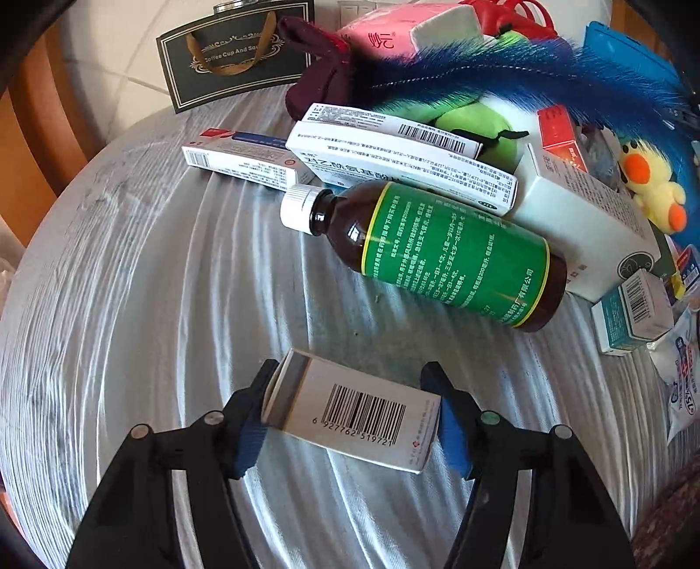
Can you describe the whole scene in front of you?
You are looking at a round table draped in a wrinkled, shiny grey-blue cloth, with the gripper holding a small barcoded box near the front. Behind it a dark brown bottle with a green label lies on its side among several mostly white boxes. Towards the back are a pink package, a fluffy blue strip, a small yellow plush toy and a dark bag-like item with a ribbon handle.
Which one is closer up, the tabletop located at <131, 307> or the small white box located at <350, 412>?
small white box
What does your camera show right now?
A black two-fingered gripper is holding a small white box with a barcode over a round table covered in a shiny silvery cloth, with a bottle, several boxes and some colourful plush items further back.
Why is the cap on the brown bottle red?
The cap on the brown bottle is white, not red.
